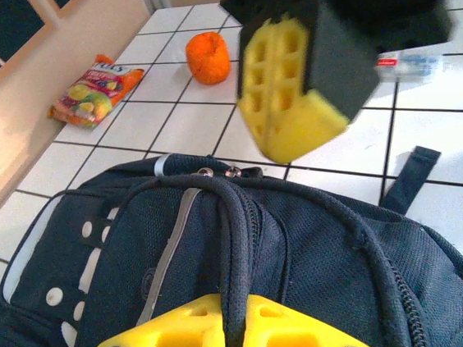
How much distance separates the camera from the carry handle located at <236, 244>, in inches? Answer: 3.3
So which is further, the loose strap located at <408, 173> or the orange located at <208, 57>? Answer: orange
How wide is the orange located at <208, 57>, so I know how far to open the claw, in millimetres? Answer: 64
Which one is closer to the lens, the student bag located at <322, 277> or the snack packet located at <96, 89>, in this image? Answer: student bag
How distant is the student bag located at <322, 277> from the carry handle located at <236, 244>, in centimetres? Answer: 3.2
